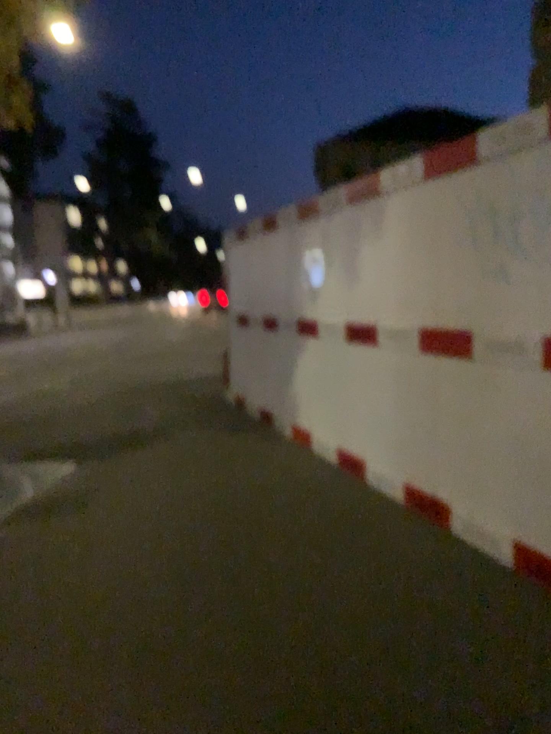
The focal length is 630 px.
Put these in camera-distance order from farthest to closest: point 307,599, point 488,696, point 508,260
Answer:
point 508,260 → point 307,599 → point 488,696

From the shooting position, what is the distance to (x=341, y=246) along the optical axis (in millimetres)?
4719

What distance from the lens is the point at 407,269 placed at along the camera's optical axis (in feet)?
12.5

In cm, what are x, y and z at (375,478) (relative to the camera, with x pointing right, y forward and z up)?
(70, 428, -82)

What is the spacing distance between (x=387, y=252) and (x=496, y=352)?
1.22m

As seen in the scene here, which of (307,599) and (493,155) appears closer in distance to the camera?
(307,599)

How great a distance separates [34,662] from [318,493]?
7.62 ft

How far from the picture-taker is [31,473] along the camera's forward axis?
496 cm

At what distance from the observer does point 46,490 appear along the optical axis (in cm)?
447

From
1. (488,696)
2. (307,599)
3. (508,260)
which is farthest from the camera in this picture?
(508,260)

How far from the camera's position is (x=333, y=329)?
16.0ft

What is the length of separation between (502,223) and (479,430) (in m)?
1.04

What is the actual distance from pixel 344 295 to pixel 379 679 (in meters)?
2.97

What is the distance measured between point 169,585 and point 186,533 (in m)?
0.65

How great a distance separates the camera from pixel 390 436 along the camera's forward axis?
4082 millimetres

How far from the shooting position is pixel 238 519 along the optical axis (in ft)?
12.4

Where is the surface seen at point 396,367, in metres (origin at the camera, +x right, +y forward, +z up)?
(0.77, 3.98, -0.05)

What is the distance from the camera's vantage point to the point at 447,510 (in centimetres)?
349

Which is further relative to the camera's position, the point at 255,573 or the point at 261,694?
the point at 255,573

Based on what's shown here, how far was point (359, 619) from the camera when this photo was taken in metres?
2.58

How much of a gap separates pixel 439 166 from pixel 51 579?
293 cm

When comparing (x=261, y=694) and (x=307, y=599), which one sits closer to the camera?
(x=261, y=694)

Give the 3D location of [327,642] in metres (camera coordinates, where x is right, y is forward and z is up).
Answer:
(0.20, 2.41, -1.09)
